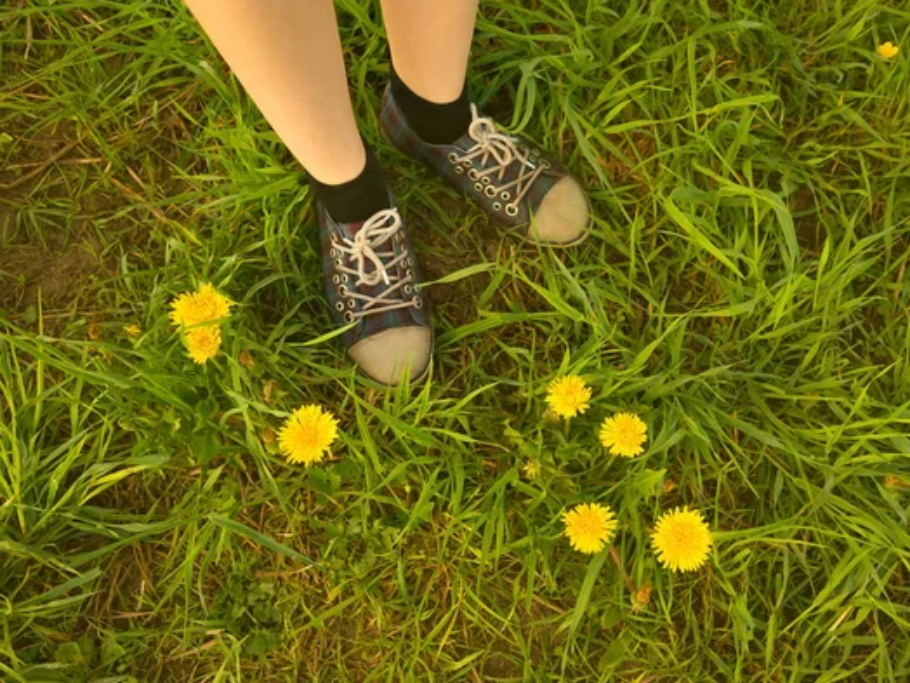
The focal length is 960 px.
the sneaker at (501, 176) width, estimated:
7.8 centimetres.
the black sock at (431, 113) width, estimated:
7.9 centimetres.
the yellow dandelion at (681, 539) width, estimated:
5.1 centimetres.
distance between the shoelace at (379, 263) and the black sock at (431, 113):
14.4 centimetres.
